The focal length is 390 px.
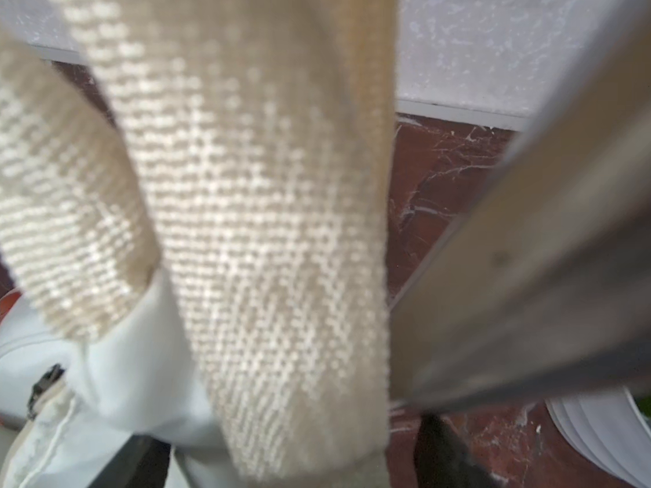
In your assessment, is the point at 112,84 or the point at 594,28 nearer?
the point at 112,84

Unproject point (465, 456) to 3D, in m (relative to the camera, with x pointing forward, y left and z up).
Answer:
(0.084, -0.027, -0.039)

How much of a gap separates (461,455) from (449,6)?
0.400 meters

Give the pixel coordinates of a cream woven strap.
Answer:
[256,220]

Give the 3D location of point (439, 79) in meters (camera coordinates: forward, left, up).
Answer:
(0.449, -0.128, 0.178)

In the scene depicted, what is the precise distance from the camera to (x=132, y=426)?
69mm

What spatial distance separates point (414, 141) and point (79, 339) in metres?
0.413

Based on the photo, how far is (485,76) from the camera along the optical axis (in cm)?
44.0

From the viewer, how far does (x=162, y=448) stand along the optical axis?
8.6 cm

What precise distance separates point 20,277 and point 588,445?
1.128ft

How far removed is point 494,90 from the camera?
17.79 inches

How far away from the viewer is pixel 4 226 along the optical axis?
2.12 inches

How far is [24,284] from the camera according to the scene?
5.8 centimetres

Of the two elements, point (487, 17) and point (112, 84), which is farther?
point (487, 17)

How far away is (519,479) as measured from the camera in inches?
12.52

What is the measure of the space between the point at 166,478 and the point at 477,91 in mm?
473

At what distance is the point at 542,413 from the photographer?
336mm

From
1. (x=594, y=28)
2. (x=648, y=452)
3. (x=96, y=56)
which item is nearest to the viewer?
(x=96, y=56)
